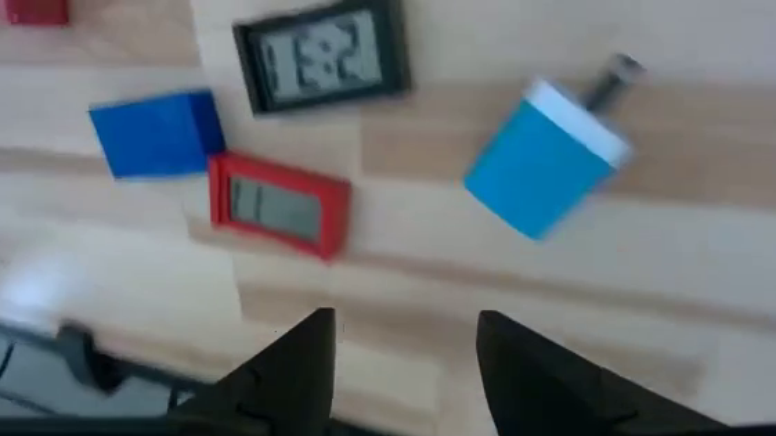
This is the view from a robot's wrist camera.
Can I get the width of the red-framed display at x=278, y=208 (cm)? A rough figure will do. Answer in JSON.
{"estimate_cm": 3}
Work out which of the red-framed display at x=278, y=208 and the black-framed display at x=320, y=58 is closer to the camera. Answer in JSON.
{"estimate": "black-framed display"}
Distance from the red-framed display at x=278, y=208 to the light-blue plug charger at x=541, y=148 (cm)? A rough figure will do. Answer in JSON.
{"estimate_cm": 11}
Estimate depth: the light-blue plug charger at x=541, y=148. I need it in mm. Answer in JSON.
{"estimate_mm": 130}
